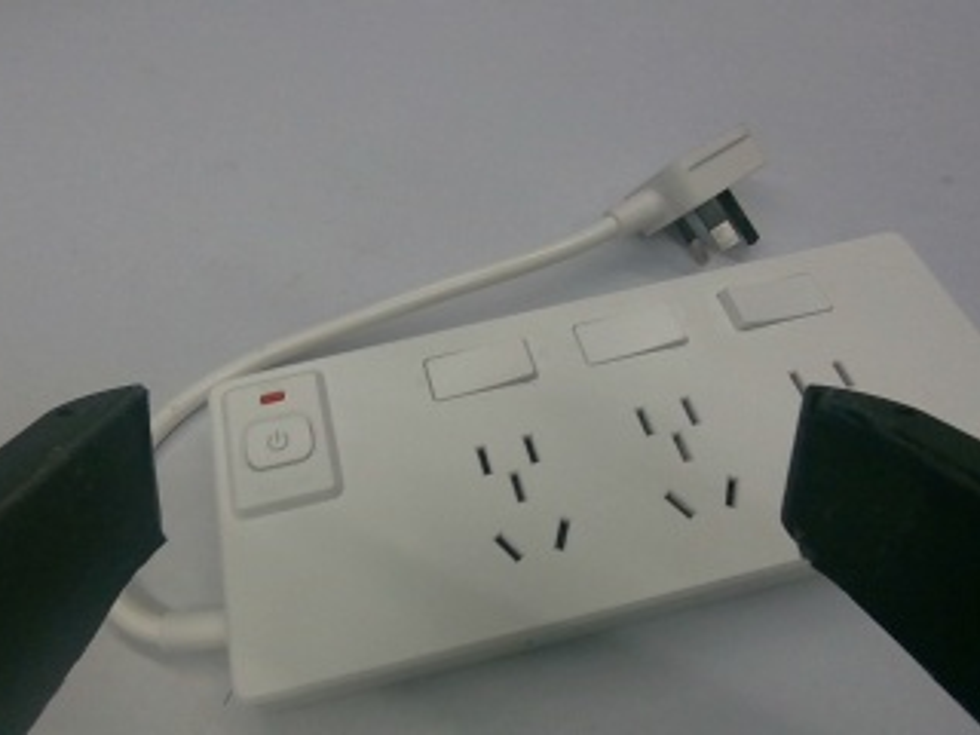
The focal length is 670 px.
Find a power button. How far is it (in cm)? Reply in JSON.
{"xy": [280, 445], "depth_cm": 17.7}
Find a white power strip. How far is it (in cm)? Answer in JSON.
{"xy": [614, 506], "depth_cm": 16.6}
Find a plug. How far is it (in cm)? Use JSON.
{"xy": [705, 209], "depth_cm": 21.8}
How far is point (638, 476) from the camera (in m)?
0.169
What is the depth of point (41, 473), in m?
0.069
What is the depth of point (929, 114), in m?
0.259
